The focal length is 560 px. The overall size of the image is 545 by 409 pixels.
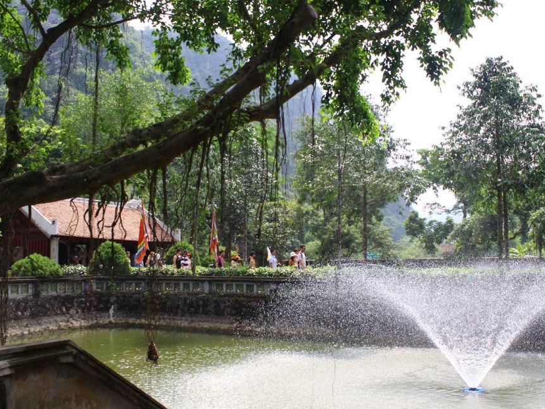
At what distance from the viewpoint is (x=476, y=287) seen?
13.9m

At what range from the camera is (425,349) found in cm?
1300

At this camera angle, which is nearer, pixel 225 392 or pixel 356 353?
pixel 225 392

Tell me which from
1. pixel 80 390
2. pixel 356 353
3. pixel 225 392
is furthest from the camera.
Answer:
pixel 356 353

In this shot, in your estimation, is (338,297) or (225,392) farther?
(338,297)

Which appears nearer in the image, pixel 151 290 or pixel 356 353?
pixel 151 290

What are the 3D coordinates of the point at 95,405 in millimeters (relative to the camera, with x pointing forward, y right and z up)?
(3796, -1199, -1362)

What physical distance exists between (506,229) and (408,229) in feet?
67.8

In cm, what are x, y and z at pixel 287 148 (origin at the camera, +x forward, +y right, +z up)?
(485, 13, 49)

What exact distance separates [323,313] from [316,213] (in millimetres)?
24415

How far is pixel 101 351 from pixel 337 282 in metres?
6.31

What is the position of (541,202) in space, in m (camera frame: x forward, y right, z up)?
(24.99, 12.20, 0.10)

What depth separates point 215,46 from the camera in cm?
820

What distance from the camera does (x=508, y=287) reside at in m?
13.6

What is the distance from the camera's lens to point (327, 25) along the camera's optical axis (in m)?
7.00

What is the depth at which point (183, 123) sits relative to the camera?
16.9 ft

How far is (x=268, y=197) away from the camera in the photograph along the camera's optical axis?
26525 millimetres

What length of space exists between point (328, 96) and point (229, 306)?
34.5 feet

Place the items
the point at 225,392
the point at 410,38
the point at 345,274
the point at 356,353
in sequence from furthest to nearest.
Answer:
the point at 345,274
the point at 356,353
the point at 225,392
the point at 410,38

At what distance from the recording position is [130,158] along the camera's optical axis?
4689 mm

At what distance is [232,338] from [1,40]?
385 inches

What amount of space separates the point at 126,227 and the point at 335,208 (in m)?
14.1

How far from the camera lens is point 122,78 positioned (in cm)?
3128
